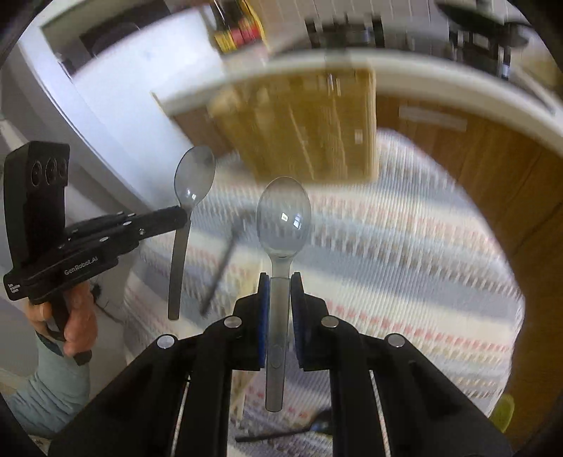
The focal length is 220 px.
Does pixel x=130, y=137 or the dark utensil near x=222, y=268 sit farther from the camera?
pixel x=130, y=137
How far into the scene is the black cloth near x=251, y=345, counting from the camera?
can't see any black cloth
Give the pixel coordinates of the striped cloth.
x=387, y=246
